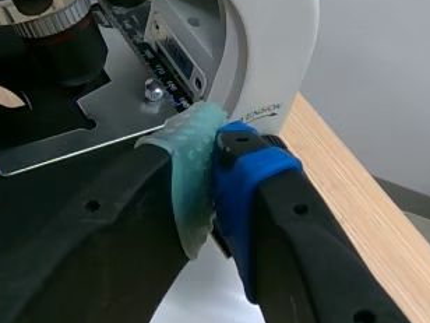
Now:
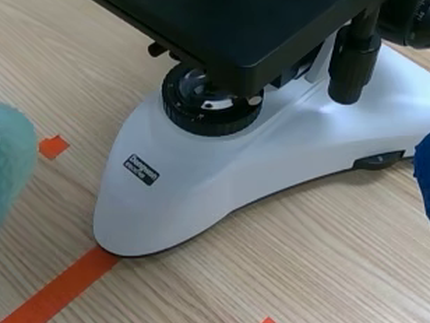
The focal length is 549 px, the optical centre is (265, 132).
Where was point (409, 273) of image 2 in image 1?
out of view
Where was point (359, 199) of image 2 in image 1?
out of view
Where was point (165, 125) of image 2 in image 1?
out of view
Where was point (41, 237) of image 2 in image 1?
out of view
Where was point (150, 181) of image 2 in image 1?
out of view
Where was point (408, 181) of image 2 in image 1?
out of view
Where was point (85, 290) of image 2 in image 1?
out of view
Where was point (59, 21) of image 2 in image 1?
out of view
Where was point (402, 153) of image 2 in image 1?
out of view
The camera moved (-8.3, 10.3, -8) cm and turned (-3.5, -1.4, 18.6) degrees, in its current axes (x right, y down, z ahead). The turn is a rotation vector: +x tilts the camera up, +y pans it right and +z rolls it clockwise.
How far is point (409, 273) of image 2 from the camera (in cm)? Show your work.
In image 1: out of view, so can't triangulate
Depth ≈ 37.5 cm
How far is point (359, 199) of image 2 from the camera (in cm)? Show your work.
In image 1: out of view, so can't triangulate
Depth ≈ 41.2 cm
